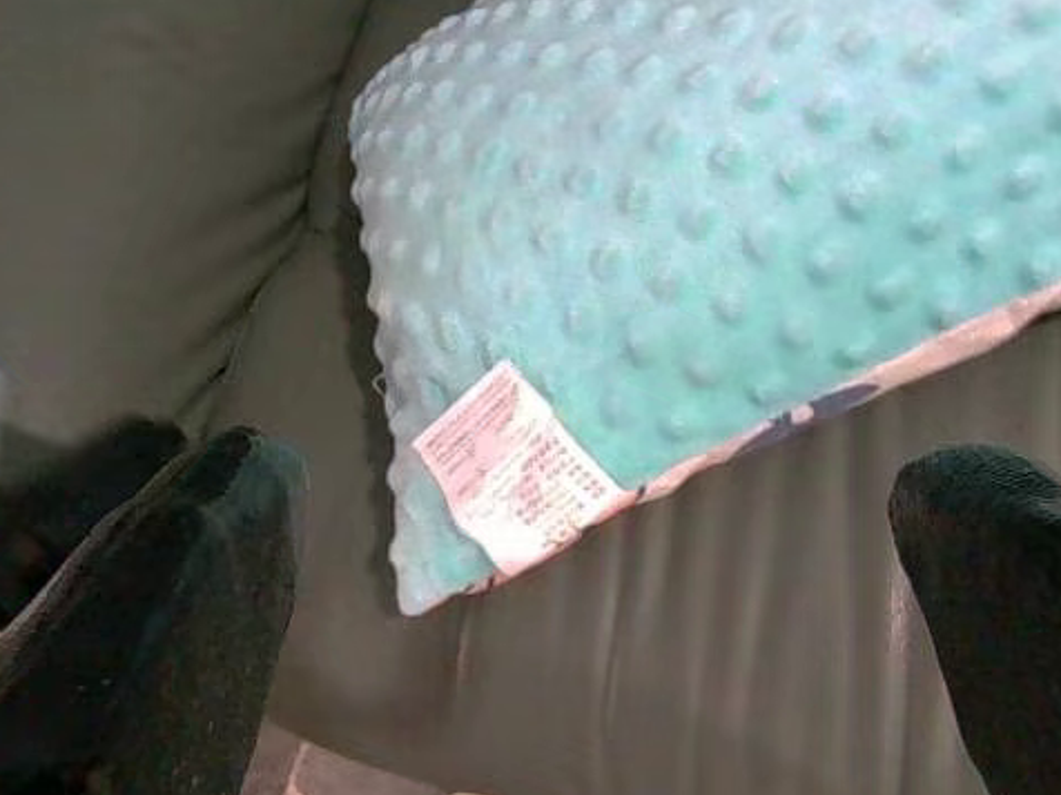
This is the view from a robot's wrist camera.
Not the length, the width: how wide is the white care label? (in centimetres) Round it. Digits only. 6
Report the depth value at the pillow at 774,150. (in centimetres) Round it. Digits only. 24
